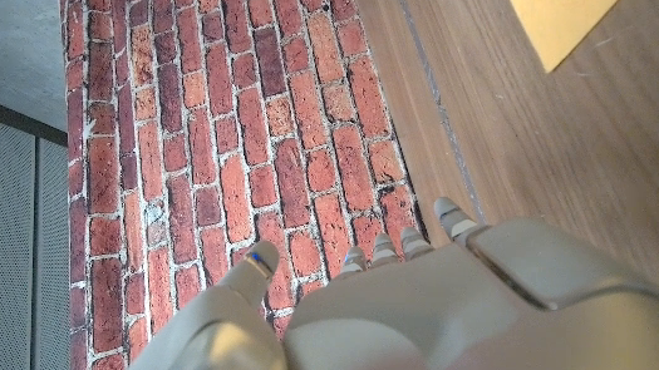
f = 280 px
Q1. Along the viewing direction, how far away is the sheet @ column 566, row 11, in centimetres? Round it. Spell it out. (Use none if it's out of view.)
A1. Thirteen centimetres

